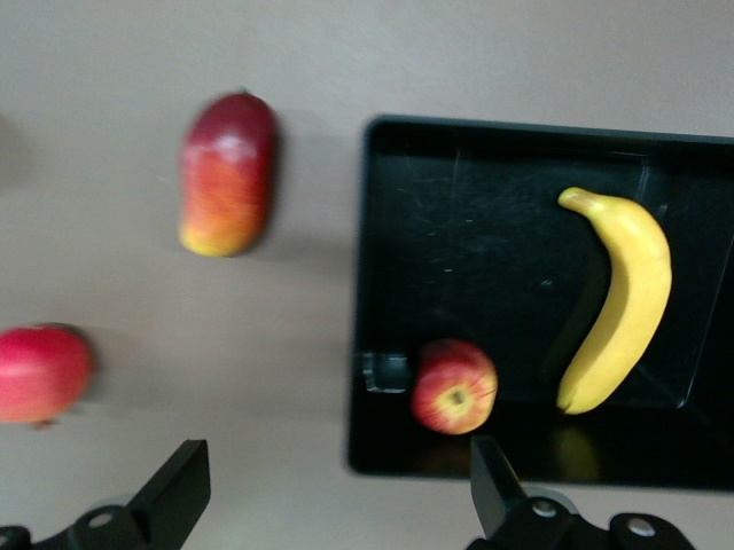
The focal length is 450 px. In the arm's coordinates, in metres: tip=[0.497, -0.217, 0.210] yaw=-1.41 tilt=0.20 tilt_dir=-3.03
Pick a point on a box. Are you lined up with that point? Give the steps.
Box: at (359, 288)
Where the gripper would land: (356, 317)
Gap right in the image ≈ 0.002 m
Gap up in the image ≈ 0.020 m
Image right, in the arm's axes = (cos(yaw), sin(yaw)) = (cos(-1.41), sin(-1.41)) = (0.160, -0.987)
Image up, in the arm's axes = (-sin(yaw), cos(yaw)) = (0.987, 0.160)
Move = gap right × image right + gap up × image up = 0.002 × (0.160, -0.987) + 0.020 × (0.987, 0.160) = (0.020, 0.001) m
Target = tip + move = (0.497, -0.217) + (0.020, 0.001) = (0.517, -0.216) m
Length of the move = √(0.020² + 0.001²) = 0.02002 m
Lined up (within 0.02 m)? 0.02002 ≥ 0.02, so no
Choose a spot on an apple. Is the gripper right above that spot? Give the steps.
Apple: at (454, 386)
Where the gripper would land: (356, 317)
Gap right in the image ≈ 0.071 m
Gap up in the image ≈ -0.067 m
Image right, in the arm's axes = (cos(yaw), sin(yaw)) = (cos(-1.41), sin(-1.41)) = (0.160, -0.987)
Image up, in the arm's axes = (-sin(yaw), cos(yaw)) = (0.987, 0.160)
Move = gap right × image right + gap up × image up = 0.071 × (0.160, -0.987) + (-0.067) × (0.987, 0.160) = (-0.055, -0.081) m
Target = tip + move = (0.497, -0.217) + (-0.055, -0.081) = (0.442, -0.298) m
Length of the move = √((-0.055)² + (-0.081)²) = 0.098 m
Lined up (within 0.02 m)? 0.098 ≥ 0.02, so no
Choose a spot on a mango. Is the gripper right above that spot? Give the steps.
Mango: at (227, 174)
Where the gripper would land: (356, 317)
Gap right in the image ≈ -0.086 m
Gap up in the image ≈ 0.091 m
Image right, in the arm's axes = (cos(yaw), sin(yaw)) = (cos(-1.41), sin(-1.41)) = (0.160, -0.987)
Image up, in the arm's axes = (-sin(yaw), cos(yaw)) = (0.987, 0.160)
Move = gap right × image right + gap up × image up = -0.086 × (0.160, -0.987) + 0.091 × (0.987, 0.160) = (0.076, 0.099) m
Target = tip + move = (0.497, -0.217) + (0.076, 0.099) = (0.573, -0.118) m
Length of the move = √(0.076² + 0.099²) = 0.125 m
Lined up (within 0.02 m)? 0.125 ≥ 0.02, so no
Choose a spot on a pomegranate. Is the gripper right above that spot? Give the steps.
Pomegranate: at (40, 372)
Where the gripper would land: (356, 317)
Gap right in the image ≈ -0.244 m
Gap up in the image ≈ -0.054 m
Image right, in the arm's axes = (cos(yaw), sin(yaw)) = (cos(-1.41), sin(-1.41)) = (0.160, -0.987)
Image up, in the arm's axes = (-sin(yaw), cos(yaw)) = (0.987, 0.160)
Move = gap right × image right + gap up × image up = -0.244 × (0.160, -0.987) + (-0.054) × (0.987, 0.160) = (-0.092, 0.232) m
Target = tip + move = (0.497, -0.217) + (-0.092, 0.232) = (0.405, 0.015) m
Length of the move = √((-0.092)² + 0.232²) = 0.250 m
Lined up (within 0.02 m)? 0.250 ≥ 0.02, so no
